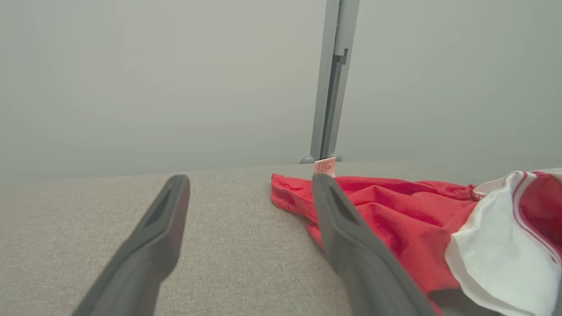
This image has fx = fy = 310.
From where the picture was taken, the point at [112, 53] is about 56.2 centimeters away.
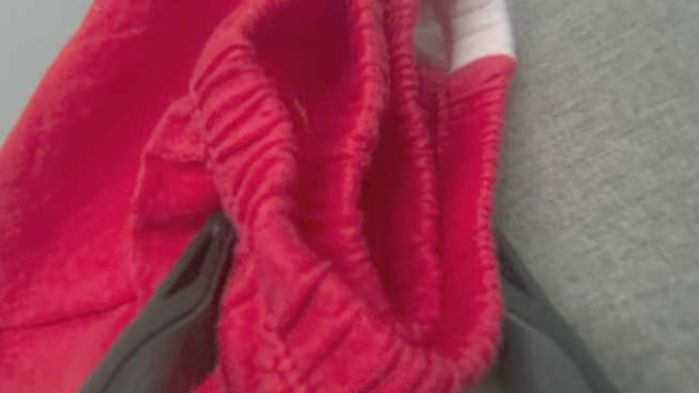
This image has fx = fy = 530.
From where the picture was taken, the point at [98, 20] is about 11.0 centimeters away.
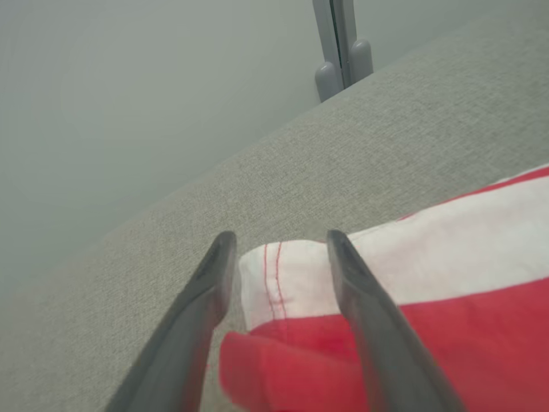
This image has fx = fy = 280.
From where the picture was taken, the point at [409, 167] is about 15.1 centimeters away.
